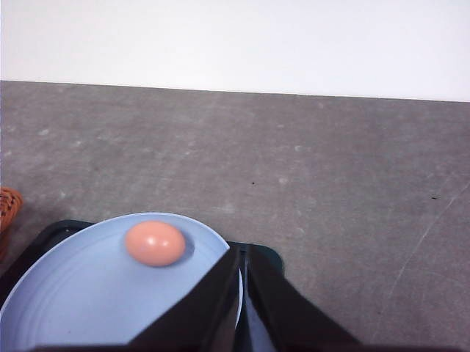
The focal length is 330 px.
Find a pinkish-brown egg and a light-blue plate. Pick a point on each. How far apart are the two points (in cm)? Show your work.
Pinkish-brown egg: pixel (155, 244), depth ≈ 31.0 cm
Light-blue plate: pixel (81, 294), depth ≈ 30.7 cm
Offset in the image plane ≈ 8.0 cm
Depth offset = 31.0 - 30.7 = 0.3 cm
Straight-line distance = √(offset in the image plane² + depth offset²) = √(8.0² + 0.3²) = 8.0 cm
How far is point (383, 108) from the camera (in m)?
0.616
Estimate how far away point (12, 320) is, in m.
0.274
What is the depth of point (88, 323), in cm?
28.7
